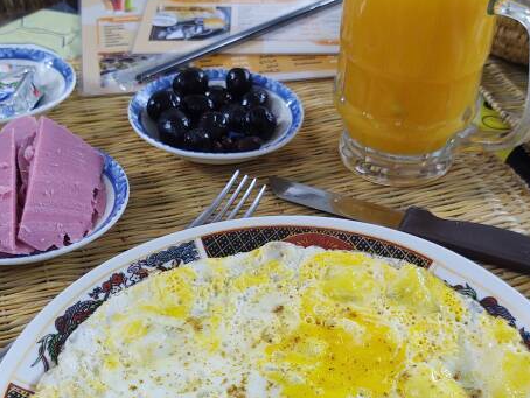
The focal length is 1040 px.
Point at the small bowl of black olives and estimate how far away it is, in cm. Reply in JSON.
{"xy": [216, 116], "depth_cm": 54.6}
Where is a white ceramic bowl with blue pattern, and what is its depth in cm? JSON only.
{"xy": [216, 76], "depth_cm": 58.7}
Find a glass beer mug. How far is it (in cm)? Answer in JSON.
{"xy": [429, 32], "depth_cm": 49.0}
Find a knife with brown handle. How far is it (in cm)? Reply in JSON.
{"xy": [462, 238], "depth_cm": 48.3}
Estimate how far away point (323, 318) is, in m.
0.437
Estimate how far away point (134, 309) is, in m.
0.435
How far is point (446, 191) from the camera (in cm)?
53.7
